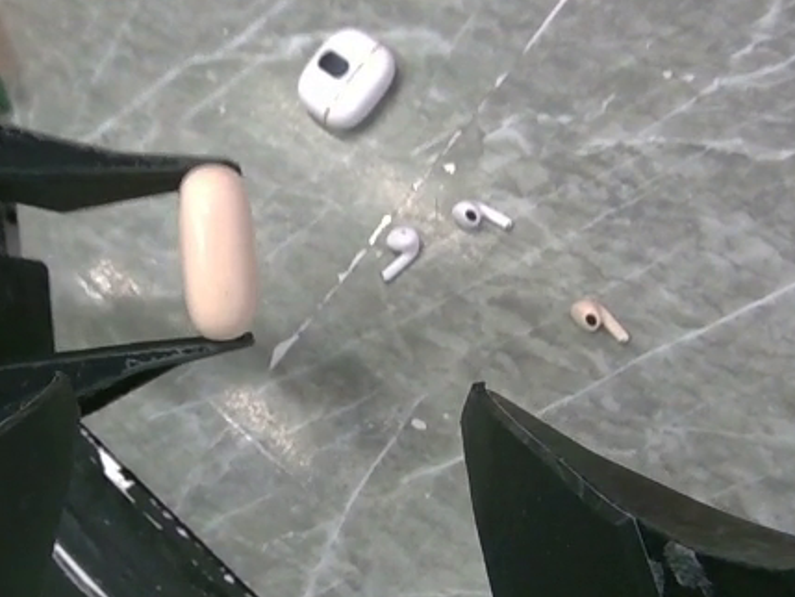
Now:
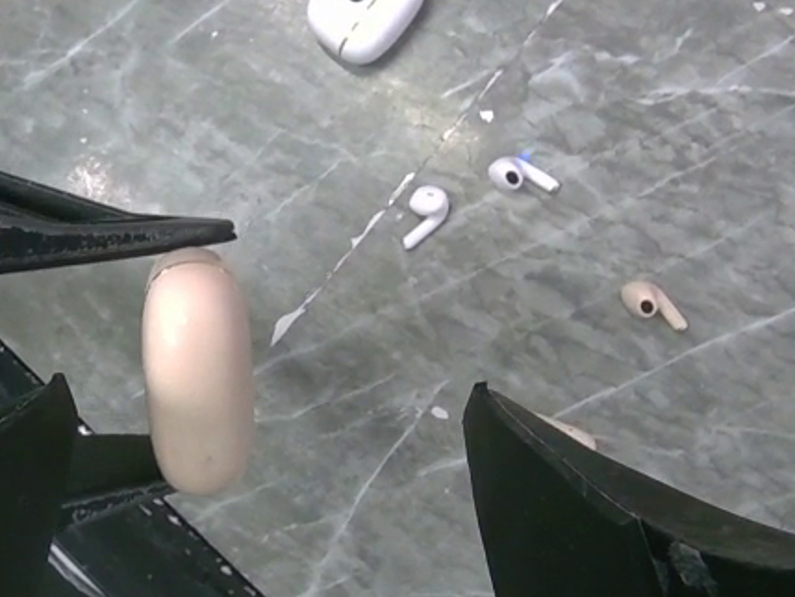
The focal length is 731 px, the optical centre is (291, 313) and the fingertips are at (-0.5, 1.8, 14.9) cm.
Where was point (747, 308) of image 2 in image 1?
[680, 322]
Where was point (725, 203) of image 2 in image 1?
[653, 233]
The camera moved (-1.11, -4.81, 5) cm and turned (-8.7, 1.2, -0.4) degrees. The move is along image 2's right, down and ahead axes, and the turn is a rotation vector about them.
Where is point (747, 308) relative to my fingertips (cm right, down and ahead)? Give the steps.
In image 1: (680, 322)
Lens distortion: small
Corrected for the turn = (680, 322) rotated by (8.7, -1.2, 0.4) degrees = (664, 214)
Parallax in y = 214 − 308 = -94 px
Pixels from centre = 214 − 313 = -99 px
Depth = (focal length × move down − pixels from centre × move ahead) / parallax = (731 × (-4.81) − (-99) × 5) / (-94) = (-3516.11 − (-495)) / (-94) = -3021.11 / (-94) = 32.1 cm
Right of the camera ≈ 20.3 cm
Down from the camera ≈ -0.2 cm
Offset = (right, down, depth) − fingertips = (20.3, -0.2, 32.1) − (-0.5, 1.8, 14.9) = (20.8, -2.0, 17.2) cm
Between the fingers? no
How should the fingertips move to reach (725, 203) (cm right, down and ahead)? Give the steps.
In image 1: (653, 233)
Lens distortion: small
Corrected for the turn = (653, 233) rotated by (8.7, -1.2, 0.4) degrees = (645, 122)
Parallax in y = 122 − 203 = -81 px
Pixels from centre = 122 − 313 = -191 px
Depth = (focal length × move down − pixels from centre × move ahead) / parallax = (731 × (-4.81) − (-191) × 5) / (-81) = (-3516.11 − (-955)) / (-81) = -2561.11 / (-81) = 31.6 cm
Right of the camera ≈ 19.0 cm
Down from the camera ≈ -4.8 cm
Offset = (right, down, depth) − fingertips = (19.0, -4.8, 31.6) − (-0.5, 1.8, 14.9) = (19.5, -6.6, 16.7) cm
Between the fingers? no
